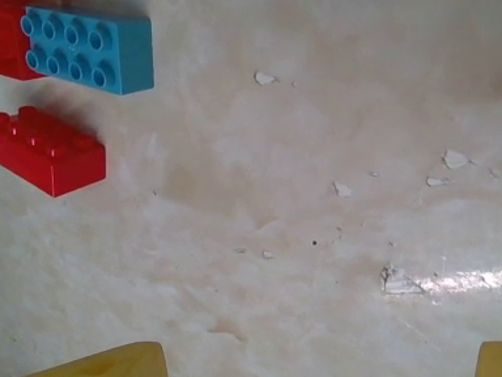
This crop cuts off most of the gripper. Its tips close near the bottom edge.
How far does the hand need to go straight ahead to be even with the blue lego @ (x=89, y=50)? [inches] Answer in a sentence. The blue lego @ (x=89, y=50) is 6 inches ahead.
How much higher or lower than the tool line is the blue lego @ (x=89, y=50), as seen by the wrist camera? [inches] Tell me briefly. About 1 inch up.
My fingers vs the blue lego @ (x=89, y=50): how far apart, left to right? [inches] Tell me briefly. Close to 4 inches left.
